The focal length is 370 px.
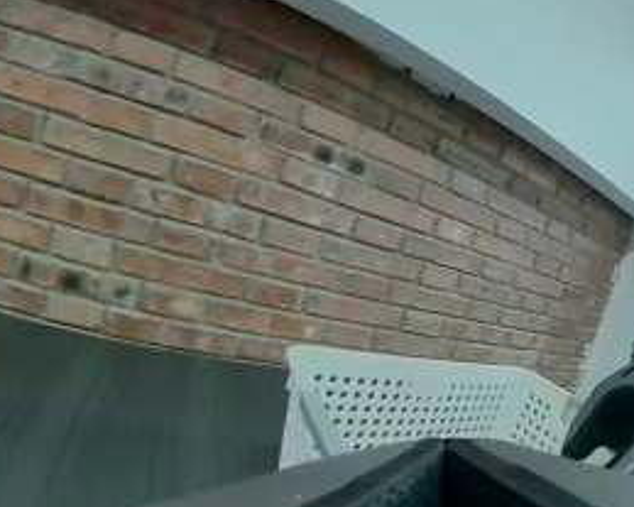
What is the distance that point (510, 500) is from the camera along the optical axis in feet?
0.221

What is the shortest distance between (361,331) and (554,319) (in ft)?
2.170

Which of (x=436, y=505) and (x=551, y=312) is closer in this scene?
(x=436, y=505)

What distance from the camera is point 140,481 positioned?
0.392 m

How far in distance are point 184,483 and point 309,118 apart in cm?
62.0

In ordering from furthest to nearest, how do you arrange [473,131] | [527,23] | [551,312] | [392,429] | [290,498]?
1. [551,312]
2. [473,131]
3. [527,23]
4. [392,429]
5. [290,498]

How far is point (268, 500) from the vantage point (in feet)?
0.242

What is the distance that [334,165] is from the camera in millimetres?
739

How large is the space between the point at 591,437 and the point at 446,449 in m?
0.278

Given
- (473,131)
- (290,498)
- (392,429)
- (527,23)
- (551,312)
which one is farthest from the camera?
(551,312)

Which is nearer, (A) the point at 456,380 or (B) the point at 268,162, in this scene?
(A) the point at 456,380

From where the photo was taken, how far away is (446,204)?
2.671 feet

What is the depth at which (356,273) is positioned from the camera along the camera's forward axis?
79.4 centimetres

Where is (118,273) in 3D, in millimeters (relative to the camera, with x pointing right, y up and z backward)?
(-362, -34, -682)

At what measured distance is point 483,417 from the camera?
0.440 m

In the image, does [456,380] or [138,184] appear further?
[138,184]

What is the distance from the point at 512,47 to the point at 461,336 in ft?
2.344

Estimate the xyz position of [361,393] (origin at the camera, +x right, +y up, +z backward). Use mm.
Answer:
(41, -148, -379)

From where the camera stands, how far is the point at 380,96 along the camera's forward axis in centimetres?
73.0

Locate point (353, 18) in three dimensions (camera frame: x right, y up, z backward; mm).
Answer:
(42, 408, -587)

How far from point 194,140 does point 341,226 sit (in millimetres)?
321

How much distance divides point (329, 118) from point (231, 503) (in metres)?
0.719

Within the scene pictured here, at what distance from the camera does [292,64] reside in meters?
0.681
